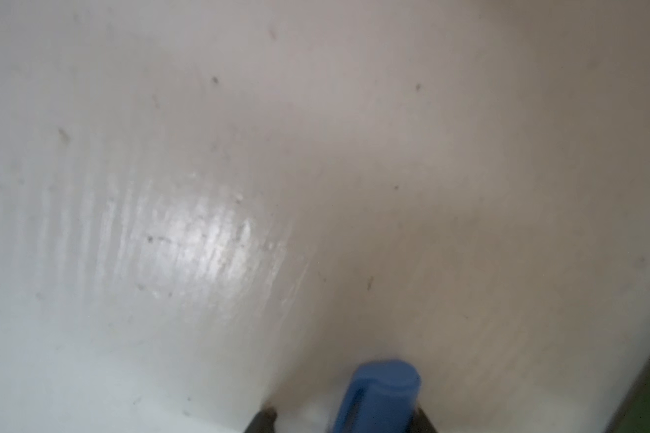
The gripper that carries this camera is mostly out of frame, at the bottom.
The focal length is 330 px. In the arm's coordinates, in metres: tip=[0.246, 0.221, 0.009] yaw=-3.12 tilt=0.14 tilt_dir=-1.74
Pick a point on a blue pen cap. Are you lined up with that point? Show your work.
Blue pen cap: pixel (378, 405)
Going straight down, the gripper lands at: (335, 428)
Offset right in the image ≈ 0.011 m
Offset up in the image ≈ 0.015 m
Image right, in the arm's axes = (cos(yaw), sin(yaw)) = (cos(-3.12), sin(-3.12)) = (-1.000, -0.022)
Image up, in the arm's axes = (-sin(yaw), cos(yaw)) = (0.022, -1.000)
Move = offset right × image right + offset up × image up = 0.011 × (-1.000, -0.022) + 0.015 × (0.022, -1.000) = (-0.011, -0.015) m
New position = tip + move = (0.246, 0.221) + (-0.011, -0.015) = (0.235, 0.206) m
Distance to move = √((-0.011)² + (-0.015)²) = 0.019 m
Lined up (within 0.02 m)? 0.019 < 0.02, so yes
